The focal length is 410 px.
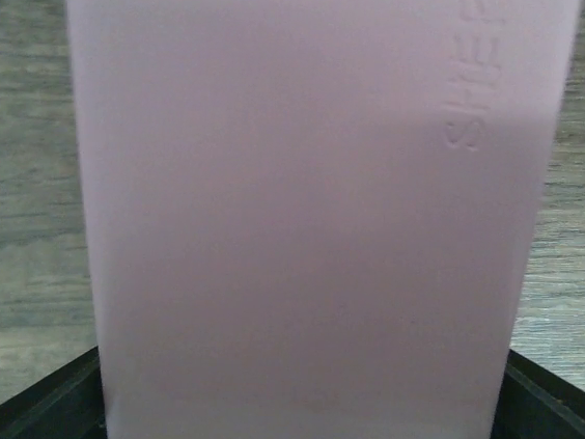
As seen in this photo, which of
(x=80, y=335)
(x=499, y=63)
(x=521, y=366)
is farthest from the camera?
(x=80, y=335)

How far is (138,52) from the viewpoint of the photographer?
0.054m

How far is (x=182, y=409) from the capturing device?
0.068 meters

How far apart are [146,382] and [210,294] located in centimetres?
2.0

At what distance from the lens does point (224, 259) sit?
2.38 inches

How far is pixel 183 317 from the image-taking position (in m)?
0.063

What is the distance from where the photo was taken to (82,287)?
0.101m

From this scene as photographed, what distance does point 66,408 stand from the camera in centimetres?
6.6

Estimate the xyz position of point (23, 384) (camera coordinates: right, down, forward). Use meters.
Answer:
(-0.073, 0.045, 0.111)

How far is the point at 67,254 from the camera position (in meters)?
0.099

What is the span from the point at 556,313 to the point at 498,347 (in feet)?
0.131

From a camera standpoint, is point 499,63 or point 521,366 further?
point 521,366

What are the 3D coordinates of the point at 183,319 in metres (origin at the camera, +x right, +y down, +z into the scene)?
(-0.017, 0.015, 0.064)

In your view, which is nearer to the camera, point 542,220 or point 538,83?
point 538,83

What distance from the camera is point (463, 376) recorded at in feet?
0.214

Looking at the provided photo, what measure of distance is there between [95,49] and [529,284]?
0.316 feet

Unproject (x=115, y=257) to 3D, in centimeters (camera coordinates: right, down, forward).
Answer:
(-2.7, 0.6, 6.2)

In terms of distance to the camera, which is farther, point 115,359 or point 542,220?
point 542,220

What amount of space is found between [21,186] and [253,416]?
0.075m

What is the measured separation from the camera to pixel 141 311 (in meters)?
0.064

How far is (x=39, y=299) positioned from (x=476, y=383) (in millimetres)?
101

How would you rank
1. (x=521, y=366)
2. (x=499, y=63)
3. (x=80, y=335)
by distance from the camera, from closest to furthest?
(x=499, y=63) → (x=521, y=366) → (x=80, y=335)
